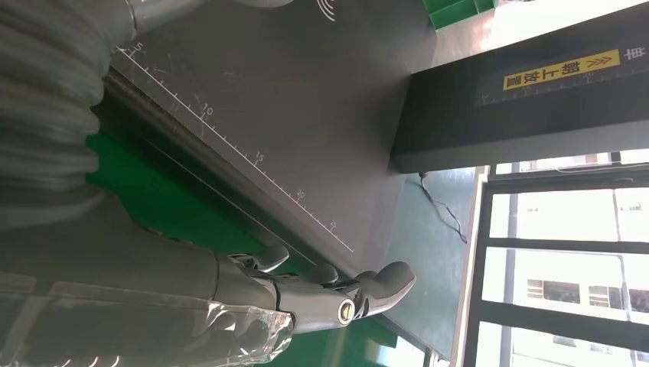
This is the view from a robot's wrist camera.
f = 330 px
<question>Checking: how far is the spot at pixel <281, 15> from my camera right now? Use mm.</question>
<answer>265 millimetres.</answer>
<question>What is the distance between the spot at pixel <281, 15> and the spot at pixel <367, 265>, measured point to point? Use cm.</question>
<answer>24.5 centimetres.</answer>
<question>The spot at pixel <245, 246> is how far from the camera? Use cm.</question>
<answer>33.3 centimetres.</answer>
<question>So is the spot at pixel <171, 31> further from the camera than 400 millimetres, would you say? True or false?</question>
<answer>False.</answer>
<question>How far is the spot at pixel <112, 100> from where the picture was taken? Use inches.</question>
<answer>7.2 inches.</answer>
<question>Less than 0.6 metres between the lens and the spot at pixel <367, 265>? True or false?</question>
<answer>True.</answer>
